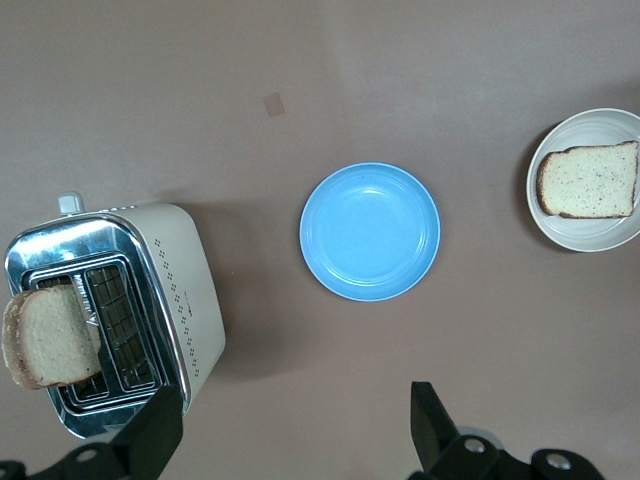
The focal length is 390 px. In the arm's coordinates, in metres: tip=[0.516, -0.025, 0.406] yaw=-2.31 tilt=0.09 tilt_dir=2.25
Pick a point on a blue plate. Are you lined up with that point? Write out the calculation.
Blue plate: at (370, 224)
Spot straight below the gripper: (319, 237)
Offset right in the picture ~ 0.074 m
Offset up in the picture ~ 0.017 m
Picture right, in the arm's axes = (cos(yaw), sin(yaw)) = (cos(-2.31), sin(-2.31)) = (-0.674, -0.739)
Picture up, in the arm's axes = (-sin(yaw), cos(yaw)) = (0.739, -0.674)
Move = offset right * picture right + offset up * picture up = 0.074 * (-0.674, -0.739) + 0.017 * (0.739, -0.674) = (-0.037, -0.066) m
Target = tip + move = (0.516, -0.025) + (-0.037, -0.066) = (0.479, -0.091) m
Distance to move = sqrt((-0.037)**2 + (-0.066)**2) = 0.076 m
Lined up (within 0.02 m)? 0.076 >= 0.02, so no
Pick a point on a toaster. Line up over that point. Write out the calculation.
Toaster: at (134, 264)
Spot straight below the gripper: (319, 237)
Offset right in the picture ~ -0.187 m
Offset up in the picture ~ 0.004 m
Picture right, in the arm's axes = (cos(yaw), sin(yaw)) = (cos(-2.31), sin(-2.31)) = (-0.674, -0.739)
Picture up, in the arm's axes = (-sin(yaw), cos(yaw)) = (0.739, -0.674)
Move = offset right * picture right + offset up * picture up = -0.187 * (-0.674, -0.739) + 0.004 * (0.739, -0.674) = (0.129, 0.135) m
Target = tip + move = (0.516, -0.025) + (0.129, 0.135) = (0.645, 0.110) m
Distance to move = sqrt(0.129**2 + 0.135**2) = 0.187 m
Already lined up (within 0.02 m)? 0.187 >= 0.02, so no
